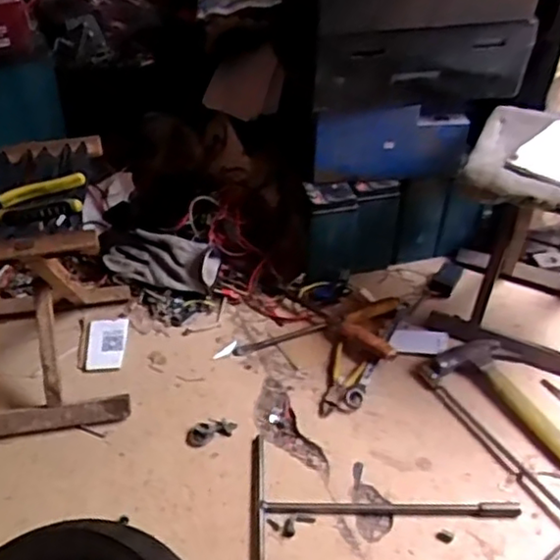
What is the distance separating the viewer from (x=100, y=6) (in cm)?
119.3

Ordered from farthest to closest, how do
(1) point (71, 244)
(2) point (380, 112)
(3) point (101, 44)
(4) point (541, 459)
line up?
(3) point (101, 44) → (2) point (380, 112) → (4) point (541, 459) → (1) point (71, 244)

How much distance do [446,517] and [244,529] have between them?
0.785 ft

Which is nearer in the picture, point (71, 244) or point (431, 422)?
point (71, 244)

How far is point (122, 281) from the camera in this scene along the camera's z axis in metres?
1.063

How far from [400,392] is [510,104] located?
475mm

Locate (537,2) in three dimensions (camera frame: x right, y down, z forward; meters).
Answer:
(0.410, -0.444, 1.063)

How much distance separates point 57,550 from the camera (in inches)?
23.54

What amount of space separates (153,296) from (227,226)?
0.182 metres

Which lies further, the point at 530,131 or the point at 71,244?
the point at 530,131

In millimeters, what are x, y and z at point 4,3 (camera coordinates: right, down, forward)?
(-391, -392, 903)

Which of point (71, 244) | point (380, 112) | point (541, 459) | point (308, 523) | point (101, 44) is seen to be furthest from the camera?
point (101, 44)

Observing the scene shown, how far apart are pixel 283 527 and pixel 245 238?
19.12 inches

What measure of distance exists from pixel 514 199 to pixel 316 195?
28.8cm

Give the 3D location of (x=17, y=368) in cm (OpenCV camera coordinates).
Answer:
(-38.9, 13.0, 96.6)

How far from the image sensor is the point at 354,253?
108.9cm

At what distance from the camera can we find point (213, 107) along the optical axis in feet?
3.892

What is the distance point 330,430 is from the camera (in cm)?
89.4

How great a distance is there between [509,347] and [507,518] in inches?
10.53

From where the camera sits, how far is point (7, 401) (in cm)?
91.4

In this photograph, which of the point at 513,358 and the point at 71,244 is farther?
the point at 513,358

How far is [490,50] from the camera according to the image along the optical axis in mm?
972

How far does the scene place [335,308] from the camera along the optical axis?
3.453ft
